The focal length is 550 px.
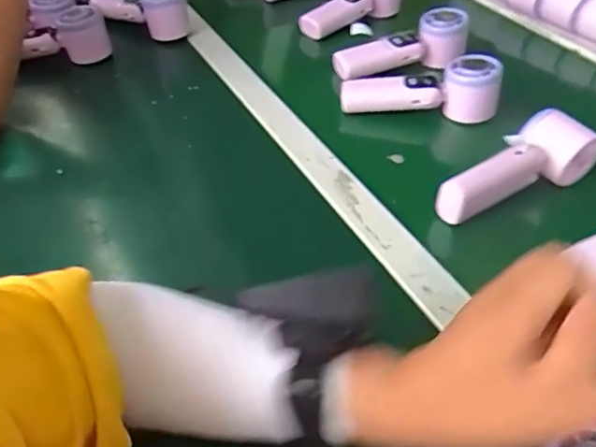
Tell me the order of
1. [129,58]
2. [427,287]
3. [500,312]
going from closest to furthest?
[500,312] → [427,287] → [129,58]

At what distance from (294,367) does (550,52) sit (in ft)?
2.207

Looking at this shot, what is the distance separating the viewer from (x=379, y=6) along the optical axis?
77.6cm

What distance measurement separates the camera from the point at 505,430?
243 millimetres

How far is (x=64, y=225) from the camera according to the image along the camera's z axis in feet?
1.815

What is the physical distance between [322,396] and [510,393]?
0.087 meters

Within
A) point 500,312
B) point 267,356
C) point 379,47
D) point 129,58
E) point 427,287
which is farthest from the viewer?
point 129,58

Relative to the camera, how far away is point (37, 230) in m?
0.534

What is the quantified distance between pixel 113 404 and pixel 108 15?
0.648 m

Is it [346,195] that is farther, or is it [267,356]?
[346,195]

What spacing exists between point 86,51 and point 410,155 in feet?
1.440

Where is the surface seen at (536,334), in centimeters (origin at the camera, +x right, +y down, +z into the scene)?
(10.8, 5.0, 25.1)

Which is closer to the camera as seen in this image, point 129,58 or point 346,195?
point 346,195

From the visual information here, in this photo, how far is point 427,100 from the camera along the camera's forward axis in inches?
23.44

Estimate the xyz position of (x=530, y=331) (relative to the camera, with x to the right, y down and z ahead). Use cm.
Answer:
(10.5, 4.9, 25.0)

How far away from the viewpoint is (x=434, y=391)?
0.839 ft

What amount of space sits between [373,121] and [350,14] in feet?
0.682

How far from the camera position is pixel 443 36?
0.660 meters

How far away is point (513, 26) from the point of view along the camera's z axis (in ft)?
2.691

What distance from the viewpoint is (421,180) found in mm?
674

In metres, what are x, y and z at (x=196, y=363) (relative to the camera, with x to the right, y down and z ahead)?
(-0.058, 0.080, 0.309)

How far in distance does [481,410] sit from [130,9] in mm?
676
